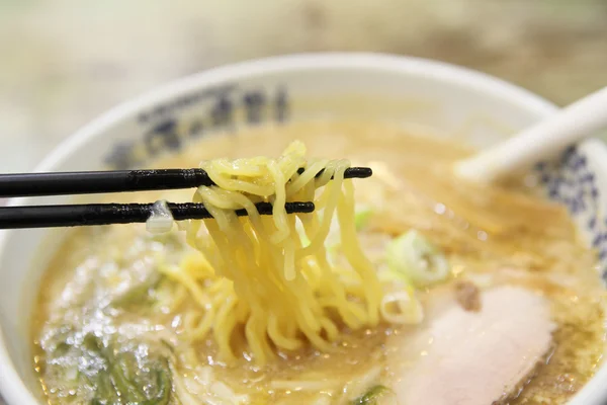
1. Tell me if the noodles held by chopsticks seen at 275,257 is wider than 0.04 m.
Yes
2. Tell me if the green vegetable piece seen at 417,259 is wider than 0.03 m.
No
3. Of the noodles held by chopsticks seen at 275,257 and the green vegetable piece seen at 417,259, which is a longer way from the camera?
The green vegetable piece is the more distant one.
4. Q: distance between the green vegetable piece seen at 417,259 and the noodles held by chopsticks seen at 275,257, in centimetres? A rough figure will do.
That's roughly 7 cm.
